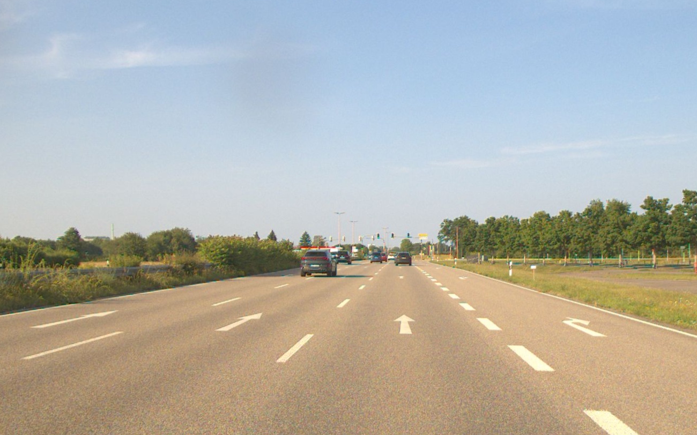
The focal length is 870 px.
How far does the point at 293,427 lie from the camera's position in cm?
761

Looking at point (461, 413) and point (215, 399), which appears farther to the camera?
point (215, 399)

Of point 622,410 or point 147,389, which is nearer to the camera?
point 622,410

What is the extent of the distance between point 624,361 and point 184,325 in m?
9.37

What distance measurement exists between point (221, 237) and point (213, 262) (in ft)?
12.5

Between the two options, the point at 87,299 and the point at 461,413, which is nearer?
the point at 461,413

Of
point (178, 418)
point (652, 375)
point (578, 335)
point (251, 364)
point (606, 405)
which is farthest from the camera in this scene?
point (578, 335)

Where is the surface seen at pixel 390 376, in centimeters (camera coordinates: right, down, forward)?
(51, 189, 1070)

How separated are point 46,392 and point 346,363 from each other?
400cm

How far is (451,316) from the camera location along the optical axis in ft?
67.9

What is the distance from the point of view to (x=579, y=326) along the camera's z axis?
1802 centimetres

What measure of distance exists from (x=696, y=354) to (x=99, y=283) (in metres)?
19.6

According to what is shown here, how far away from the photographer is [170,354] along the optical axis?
42.1ft

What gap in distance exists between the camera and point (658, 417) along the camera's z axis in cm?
803

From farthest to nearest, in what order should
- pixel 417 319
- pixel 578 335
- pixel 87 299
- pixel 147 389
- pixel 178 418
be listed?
pixel 87 299 → pixel 417 319 → pixel 578 335 → pixel 147 389 → pixel 178 418

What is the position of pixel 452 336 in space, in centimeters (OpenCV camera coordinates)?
(192, 209, 1585)

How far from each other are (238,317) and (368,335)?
4863 mm

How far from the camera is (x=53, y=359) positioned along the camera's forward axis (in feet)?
40.5

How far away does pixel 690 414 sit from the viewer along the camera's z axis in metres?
8.14

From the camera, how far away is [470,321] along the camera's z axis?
19.2m

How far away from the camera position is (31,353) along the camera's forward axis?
13046 millimetres

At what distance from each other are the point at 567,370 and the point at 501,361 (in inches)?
42.7

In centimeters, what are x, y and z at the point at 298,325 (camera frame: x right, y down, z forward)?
(-102, 213, 1786)
